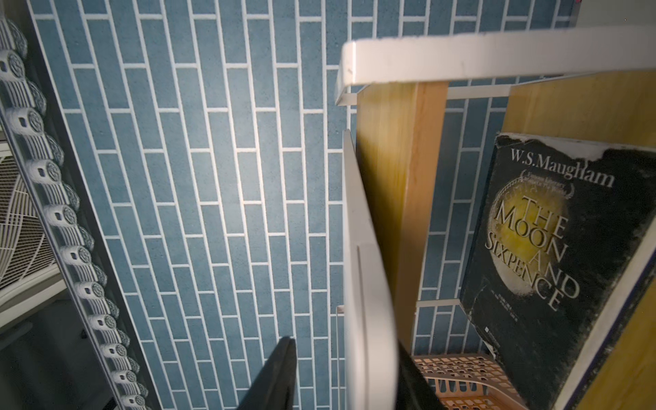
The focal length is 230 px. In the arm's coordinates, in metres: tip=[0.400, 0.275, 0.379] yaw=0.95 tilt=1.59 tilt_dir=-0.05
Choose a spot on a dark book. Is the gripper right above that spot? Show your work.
Dark book: pixel (559, 275)
Spot straight below the gripper: right of the image
Offset right in the image ~ 0.088 m, ignoring height (the point only appears left of the landing spot because of the viewpoint)
Offset up in the image ~ -0.053 m
Image right, in the arm's axes = (cos(yaw), sin(yaw)) = (cos(0.95), sin(0.95)) = (0.582, 0.813)
Image up, in the arm's axes = (-sin(yaw), cos(yaw)) = (-0.813, 0.582)
Move = offset right * image right + offset up * image up = 0.088 * (0.582, 0.813) + (-0.053) * (-0.813, 0.582) = (0.094, 0.041) m
Goal = tip + move = (0.400, 0.275) + (0.094, 0.041) = (0.494, 0.316) m
Length of the move = sqrt(0.094**2 + 0.041**2) = 0.103 m
Lined up (within 0.02 m)? 0.103 >= 0.02, so no
